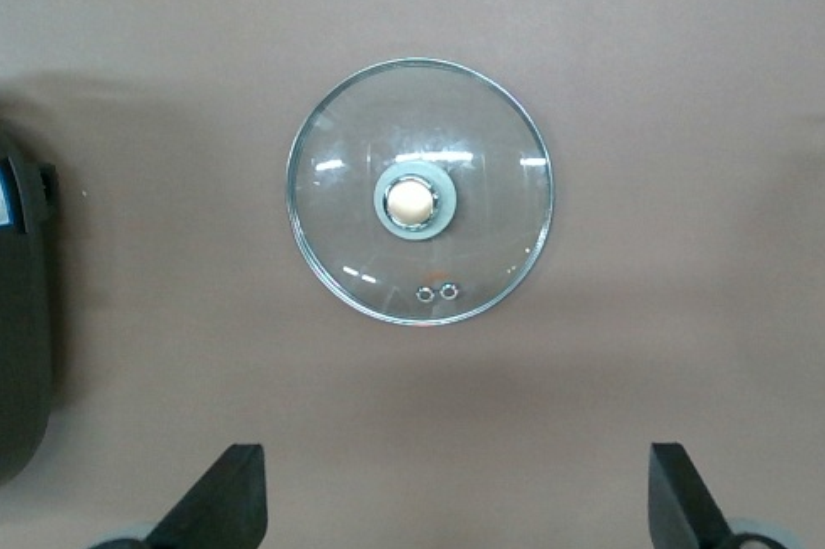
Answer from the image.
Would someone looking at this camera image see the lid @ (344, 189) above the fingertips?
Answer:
yes
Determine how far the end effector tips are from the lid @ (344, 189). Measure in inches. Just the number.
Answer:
17.6
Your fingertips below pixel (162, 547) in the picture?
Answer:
no
